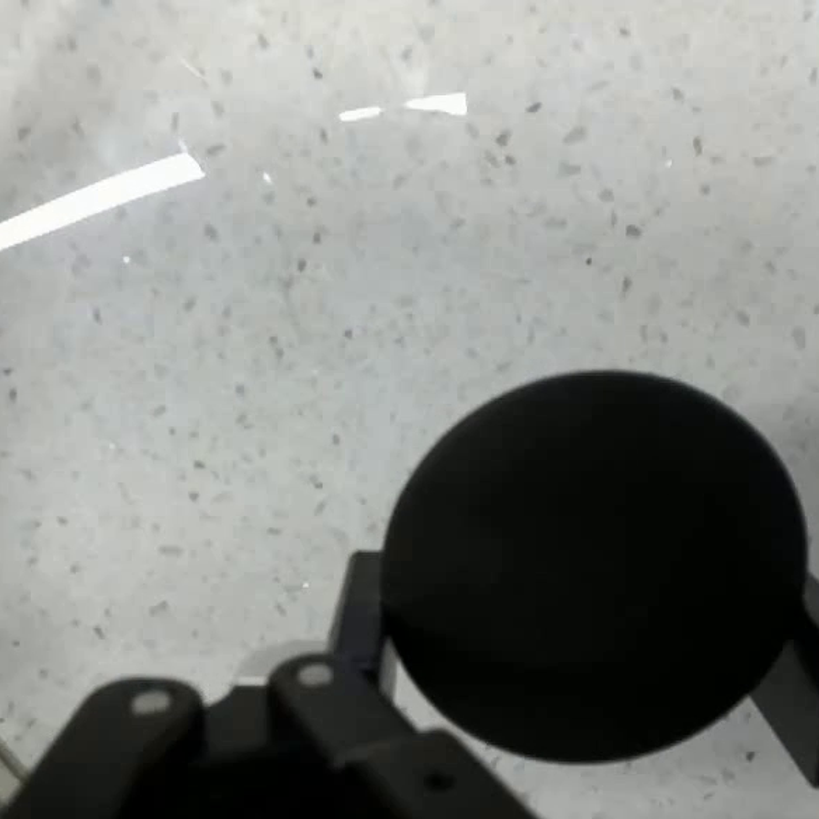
Q1. How far should the jaws open to grab the round black knob at (595, 558) (mm)?
A1. 59

